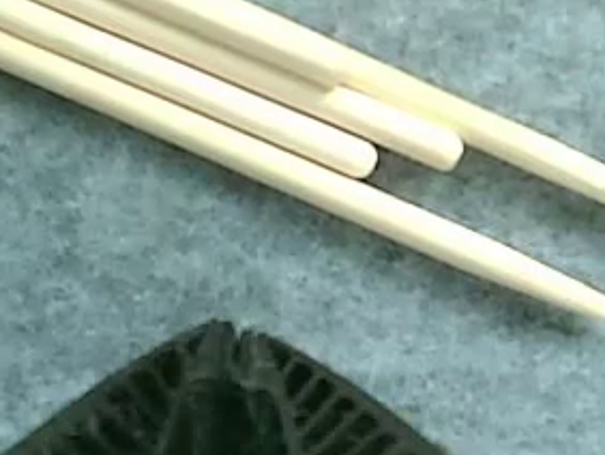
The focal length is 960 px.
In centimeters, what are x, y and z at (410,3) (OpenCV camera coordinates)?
(1.7, -3.4, 14.7)

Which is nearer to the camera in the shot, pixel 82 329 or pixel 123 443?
pixel 123 443

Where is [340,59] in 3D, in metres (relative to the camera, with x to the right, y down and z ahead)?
(0.005, -0.024, 0.138)

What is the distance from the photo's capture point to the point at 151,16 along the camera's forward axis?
140 mm

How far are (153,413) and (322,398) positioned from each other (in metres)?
0.019

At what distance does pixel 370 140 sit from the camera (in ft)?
0.465

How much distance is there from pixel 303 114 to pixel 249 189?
14mm

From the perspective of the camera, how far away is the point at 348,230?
143 mm

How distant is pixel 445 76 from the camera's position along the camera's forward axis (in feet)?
0.477

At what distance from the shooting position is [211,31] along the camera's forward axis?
138 millimetres

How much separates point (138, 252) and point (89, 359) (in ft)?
0.055

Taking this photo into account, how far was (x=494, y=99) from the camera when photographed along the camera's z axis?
14.5 centimetres

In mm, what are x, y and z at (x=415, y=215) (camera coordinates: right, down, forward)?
(16, -2, 139)

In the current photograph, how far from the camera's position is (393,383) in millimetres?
141

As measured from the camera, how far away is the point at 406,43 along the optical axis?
5.75 inches

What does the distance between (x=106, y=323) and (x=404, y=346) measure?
0.043 meters

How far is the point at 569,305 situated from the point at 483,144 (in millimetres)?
26

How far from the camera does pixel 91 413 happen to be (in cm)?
10.6

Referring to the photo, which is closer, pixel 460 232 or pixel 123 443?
pixel 123 443
